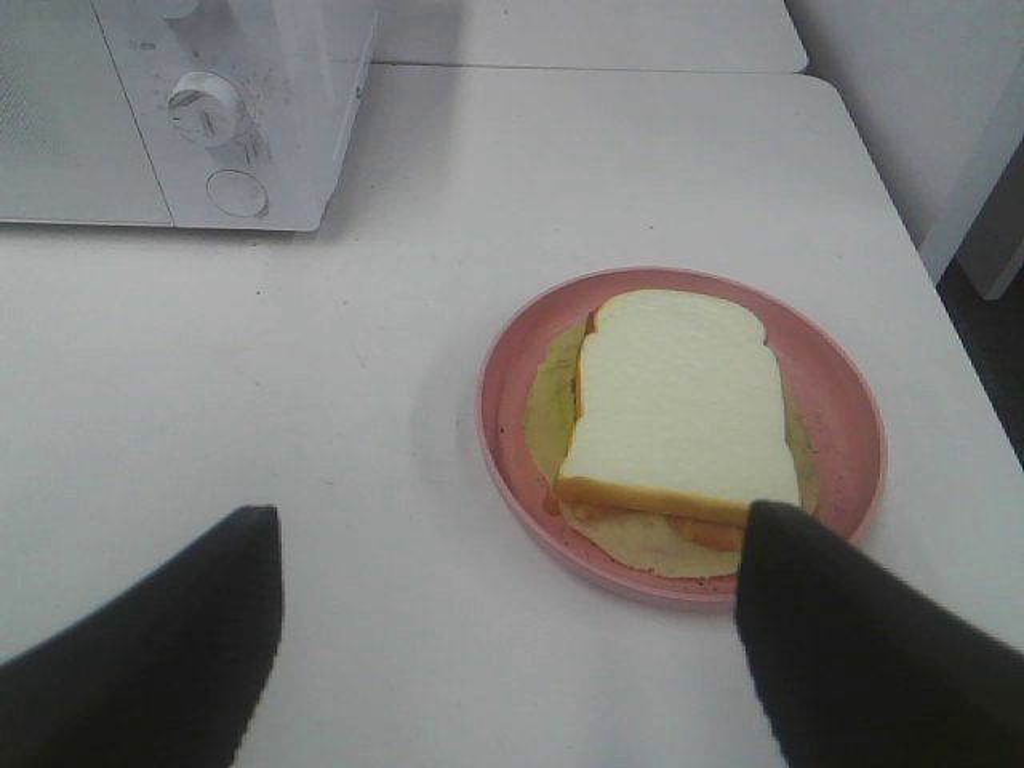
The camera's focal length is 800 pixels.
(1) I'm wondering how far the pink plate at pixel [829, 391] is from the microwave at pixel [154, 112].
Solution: 404 millimetres
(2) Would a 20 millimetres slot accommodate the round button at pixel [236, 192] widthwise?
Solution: No
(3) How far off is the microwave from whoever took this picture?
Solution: 455 millimetres
